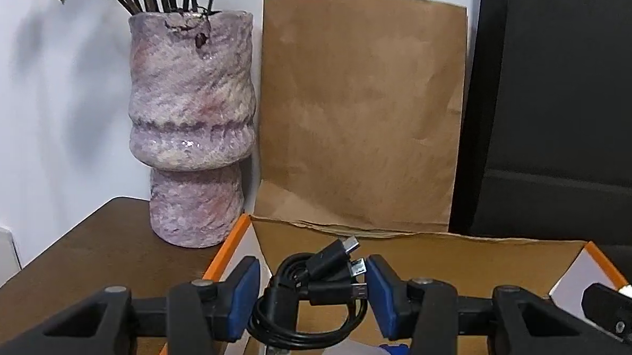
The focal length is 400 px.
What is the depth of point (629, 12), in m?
0.254
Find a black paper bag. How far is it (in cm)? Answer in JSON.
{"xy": [587, 100], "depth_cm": 28.7}
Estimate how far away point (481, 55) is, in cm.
35.2
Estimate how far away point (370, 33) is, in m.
0.356
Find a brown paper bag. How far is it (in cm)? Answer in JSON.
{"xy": [358, 111], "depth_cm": 37.3}
